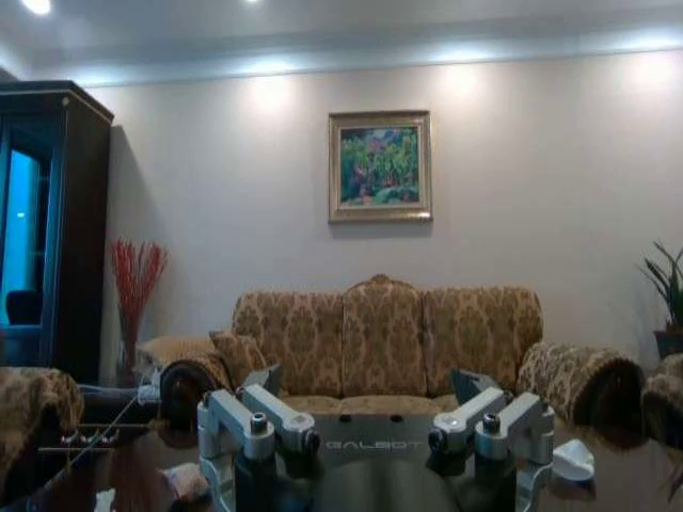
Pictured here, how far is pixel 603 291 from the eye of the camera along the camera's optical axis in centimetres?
245.5

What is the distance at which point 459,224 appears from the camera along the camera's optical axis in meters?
2.57

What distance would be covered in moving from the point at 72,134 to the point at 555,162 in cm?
349.5

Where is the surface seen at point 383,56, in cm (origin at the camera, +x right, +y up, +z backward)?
(30.2, 122.1, -275.0)

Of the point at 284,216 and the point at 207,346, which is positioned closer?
the point at 207,346

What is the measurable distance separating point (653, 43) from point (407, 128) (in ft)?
6.40

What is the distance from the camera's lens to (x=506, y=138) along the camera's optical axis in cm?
261.6

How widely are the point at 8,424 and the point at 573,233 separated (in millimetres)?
3148

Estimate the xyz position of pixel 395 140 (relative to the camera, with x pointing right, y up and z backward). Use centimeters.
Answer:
(38.1, 69.2, -265.2)

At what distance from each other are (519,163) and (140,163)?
9.732 ft

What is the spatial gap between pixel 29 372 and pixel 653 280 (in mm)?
3554

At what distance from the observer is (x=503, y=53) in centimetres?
269.9

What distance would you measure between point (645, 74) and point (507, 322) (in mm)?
1904

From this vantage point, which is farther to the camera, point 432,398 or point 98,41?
point 98,41

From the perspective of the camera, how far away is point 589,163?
255.7 centimetres

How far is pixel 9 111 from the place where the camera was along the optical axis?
7.963 ft

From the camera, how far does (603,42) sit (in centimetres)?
266.7

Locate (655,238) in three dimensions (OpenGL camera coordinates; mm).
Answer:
(2226, 120, -2473)

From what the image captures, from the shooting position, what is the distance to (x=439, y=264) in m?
2.56

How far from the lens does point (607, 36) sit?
2.67 meters
